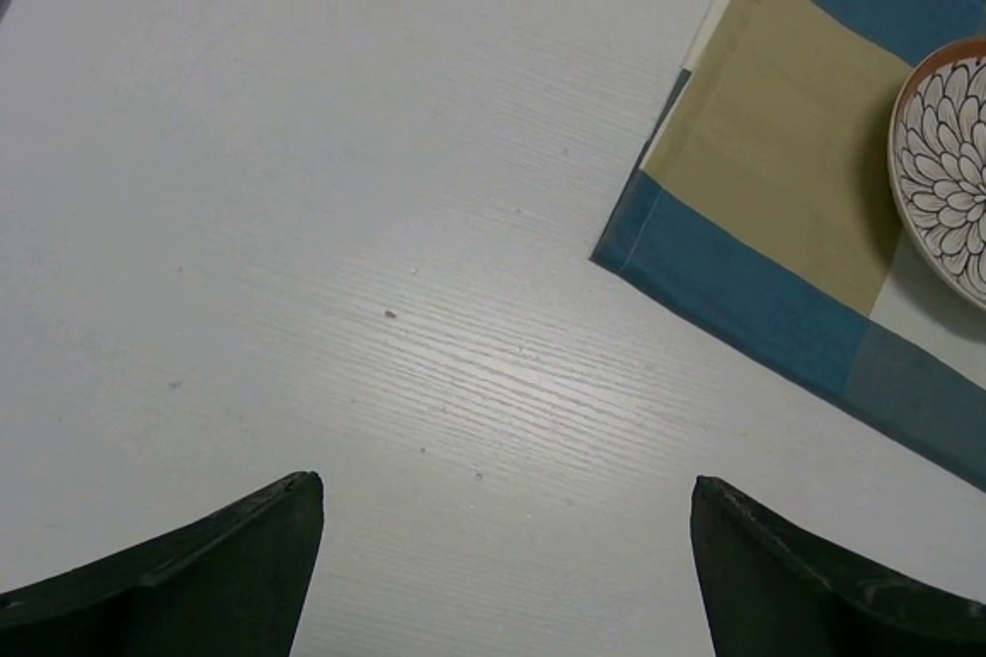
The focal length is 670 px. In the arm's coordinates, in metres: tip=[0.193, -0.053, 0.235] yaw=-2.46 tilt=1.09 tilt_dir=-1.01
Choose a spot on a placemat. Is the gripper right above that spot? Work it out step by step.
Placemat: at (753, 222)
Where the gripper would land: (423, 521)
Gap right in the image ≈ 0.204 m
Gap up in the image ≈ 0.194 m
Image right, in the arm's axes = (cos(yaw), sin(yaw)) = (cos(-2.46), sin(-2.46)) = (-0.777, -0.630)
Image up, in the arm's axes = (-sin(yaw), cos(yaw)) = (0.630, -0.777)
Move = gap right × image right + gap up × image up = 0.204 × (-0.777, -0.630) + 0.194 × (0.630, -0.777) = (-0.036, -0.279) m
Target = tip + move = (0.193, -0.053) + (-0.036, -0.279) = (0.157, -0.332) m
Distance to move = √((-0.036)² + (-0.279)²) = 0.281 m
Lined up (within 0.02 m)? 0.281 ≥ 0.02, so no
